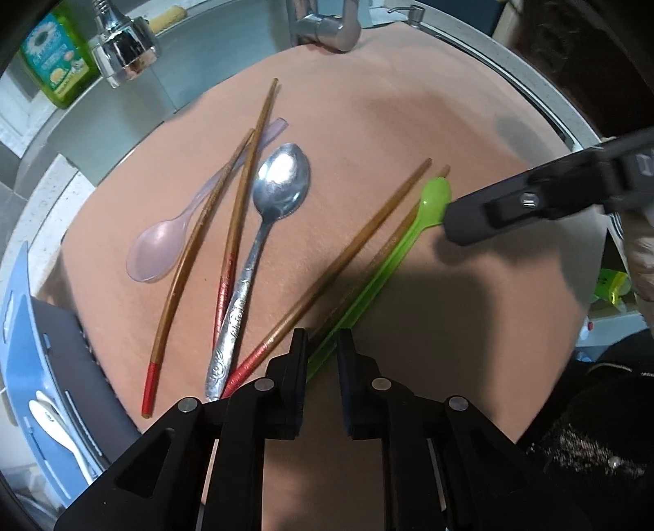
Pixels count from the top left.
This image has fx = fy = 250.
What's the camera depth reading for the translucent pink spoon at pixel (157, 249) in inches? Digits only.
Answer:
5.8
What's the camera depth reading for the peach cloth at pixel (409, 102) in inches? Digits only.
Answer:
6.8
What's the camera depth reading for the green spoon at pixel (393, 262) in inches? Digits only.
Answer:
5.6
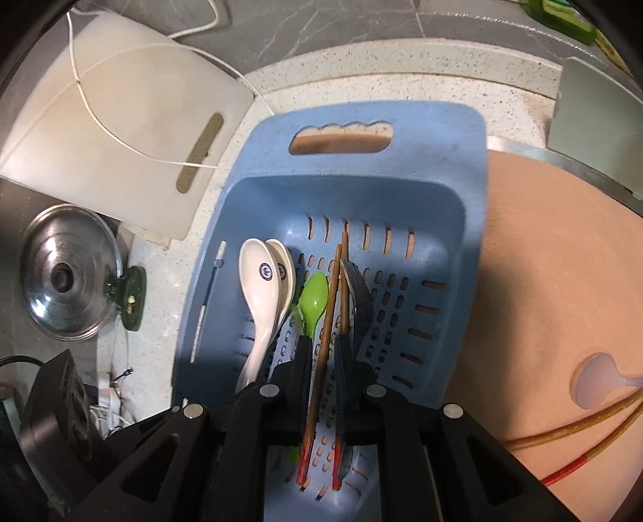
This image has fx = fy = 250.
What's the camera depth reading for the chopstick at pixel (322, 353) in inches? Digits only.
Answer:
7.2
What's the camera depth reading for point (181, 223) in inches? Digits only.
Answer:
12.4
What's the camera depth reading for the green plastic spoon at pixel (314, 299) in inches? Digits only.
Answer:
7.9
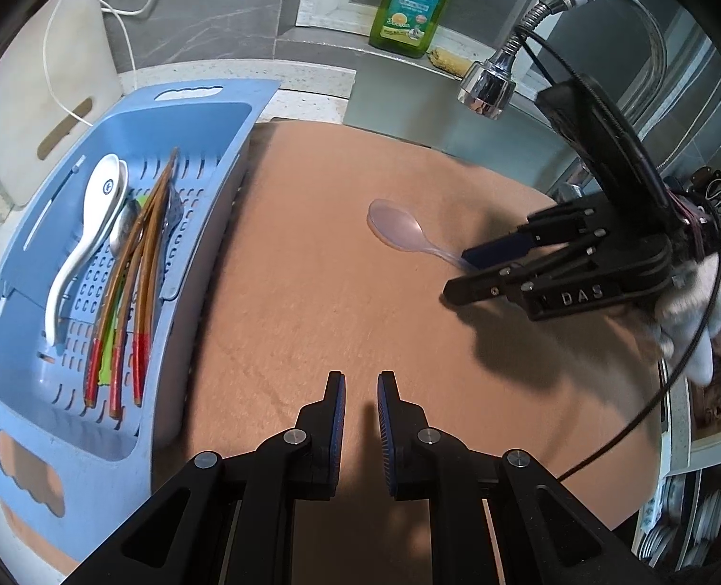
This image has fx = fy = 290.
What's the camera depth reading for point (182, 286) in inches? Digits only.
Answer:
4.4
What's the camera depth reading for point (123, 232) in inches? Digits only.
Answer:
6.8
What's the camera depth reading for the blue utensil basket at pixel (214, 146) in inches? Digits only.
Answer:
8.8
